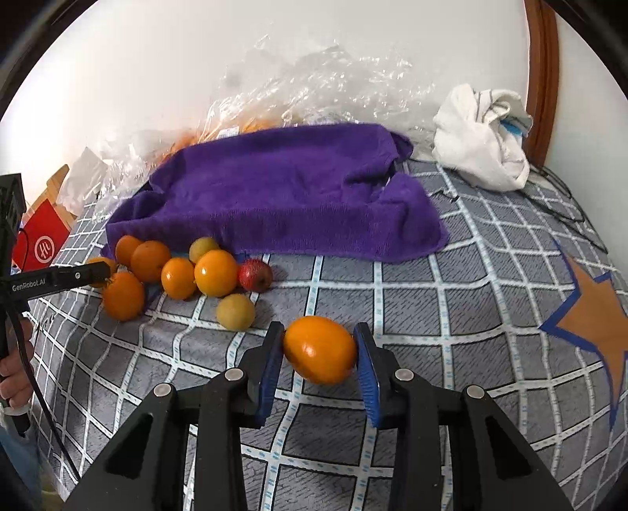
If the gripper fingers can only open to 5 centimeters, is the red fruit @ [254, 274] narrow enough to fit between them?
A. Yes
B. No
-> A.
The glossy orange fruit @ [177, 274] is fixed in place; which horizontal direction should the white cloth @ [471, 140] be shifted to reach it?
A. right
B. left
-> B.
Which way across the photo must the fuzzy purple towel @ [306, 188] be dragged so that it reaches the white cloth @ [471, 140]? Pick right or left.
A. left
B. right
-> B.
